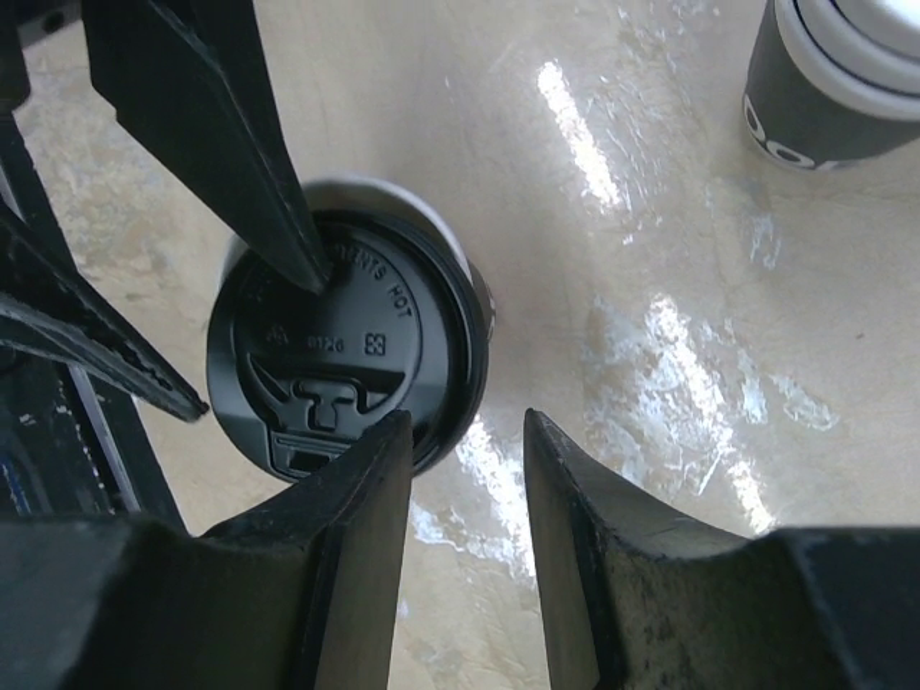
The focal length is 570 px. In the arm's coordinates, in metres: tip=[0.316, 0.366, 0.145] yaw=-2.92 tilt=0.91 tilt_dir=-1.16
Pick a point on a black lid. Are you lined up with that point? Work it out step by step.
Black lid: pixel (308, 367)
Spot straight below the gripper: (482, 414)
Error right in the picture ≈ -0.050 m
Error up in the picture ≈ 0.013 m
Picture right, in the arm's axes = (cos(yaw), sin(yaw)) = (cos(-2.92), sin(-2.92)) = (-0.976, -0.220)
Picture up, in the arm's axes = (-sin(yaw), cos(yaw)) = (0.220, -0.976)
Move = error right × picture right + error up × picture up = -0.050 × (-0.976, -0.220) + 0.013 × (0.220, -0.976) = (0.052, -0.002) m
Target = tip + move = (0.316, 0.366) + (0.052, -0.002) = (0.368, 0.364) m
Length of the move = √(0.052² + (-0.002)²) = 0.052 m
Lined up (within 0.02 m)? 0.052 ≥ 0.02, so no
